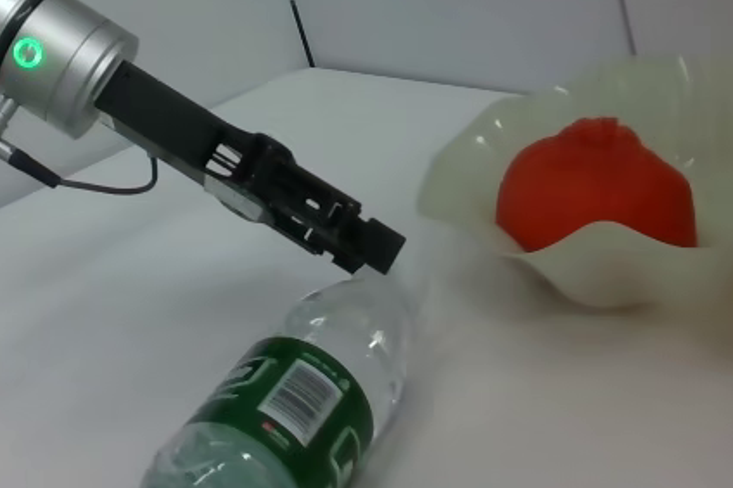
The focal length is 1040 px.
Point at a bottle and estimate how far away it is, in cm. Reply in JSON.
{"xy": [272, 450], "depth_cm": 35.7}
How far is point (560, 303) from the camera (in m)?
0.492
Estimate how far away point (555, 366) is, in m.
0.447
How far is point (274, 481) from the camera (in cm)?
35.1
